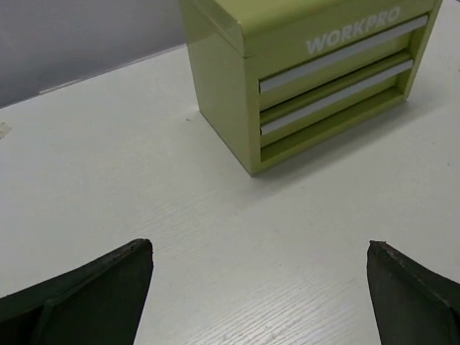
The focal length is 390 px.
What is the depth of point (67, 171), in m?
0.505
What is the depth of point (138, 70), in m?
0.622
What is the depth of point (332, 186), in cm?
49.3
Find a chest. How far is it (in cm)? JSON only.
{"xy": [259, 4], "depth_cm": 34.9}
